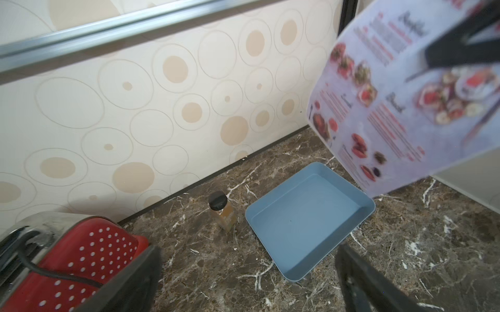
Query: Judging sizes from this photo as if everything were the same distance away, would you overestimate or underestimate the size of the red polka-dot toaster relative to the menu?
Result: underestimate
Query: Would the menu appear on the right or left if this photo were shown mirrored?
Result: left
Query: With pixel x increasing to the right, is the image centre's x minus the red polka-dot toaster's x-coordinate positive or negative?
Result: positive
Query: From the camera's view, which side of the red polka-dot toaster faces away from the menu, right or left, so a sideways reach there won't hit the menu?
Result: left
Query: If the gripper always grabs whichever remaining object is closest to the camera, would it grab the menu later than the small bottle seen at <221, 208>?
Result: no
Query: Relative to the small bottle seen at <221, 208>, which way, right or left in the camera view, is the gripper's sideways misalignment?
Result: right
